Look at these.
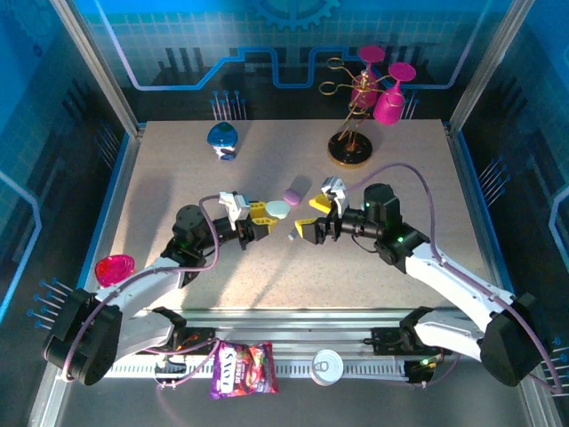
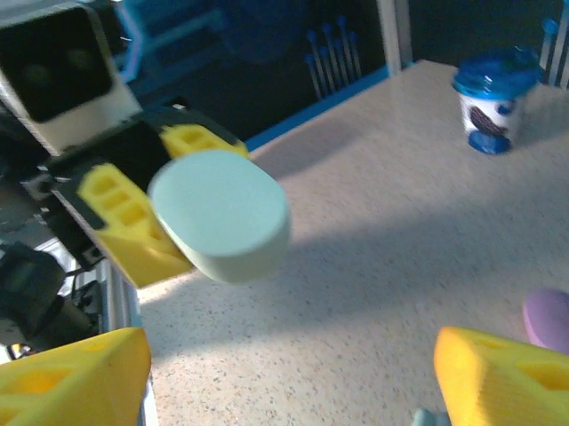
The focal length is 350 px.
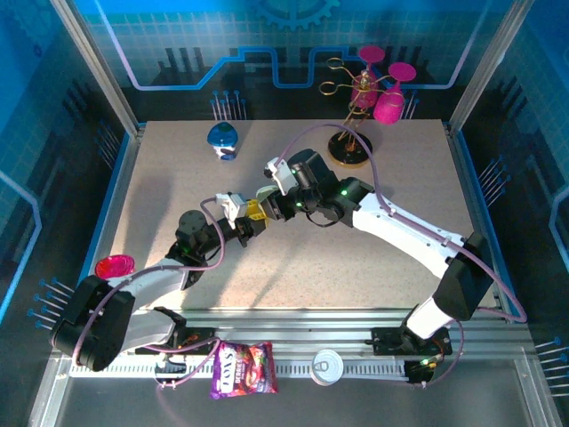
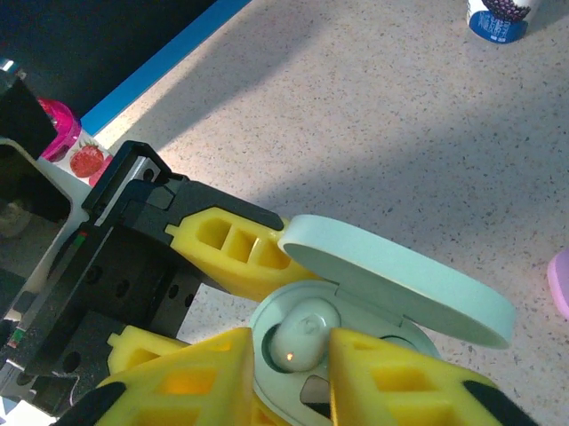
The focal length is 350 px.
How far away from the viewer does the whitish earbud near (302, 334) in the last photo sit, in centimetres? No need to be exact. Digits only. 10
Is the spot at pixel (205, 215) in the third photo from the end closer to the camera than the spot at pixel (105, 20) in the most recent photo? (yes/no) yes
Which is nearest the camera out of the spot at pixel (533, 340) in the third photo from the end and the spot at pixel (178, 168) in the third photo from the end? spot at pixel (178, 168) in the third photo from the end
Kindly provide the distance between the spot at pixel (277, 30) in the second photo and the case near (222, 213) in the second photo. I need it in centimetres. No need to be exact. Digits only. 66
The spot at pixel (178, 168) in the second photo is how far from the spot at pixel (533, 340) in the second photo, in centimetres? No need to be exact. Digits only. 30
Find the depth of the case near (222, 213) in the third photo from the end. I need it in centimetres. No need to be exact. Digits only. 12
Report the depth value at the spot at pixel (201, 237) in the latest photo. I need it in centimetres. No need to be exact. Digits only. 12
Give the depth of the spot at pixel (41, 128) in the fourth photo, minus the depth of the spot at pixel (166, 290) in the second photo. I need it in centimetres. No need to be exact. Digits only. -39
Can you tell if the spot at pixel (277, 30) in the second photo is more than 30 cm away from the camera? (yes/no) yes
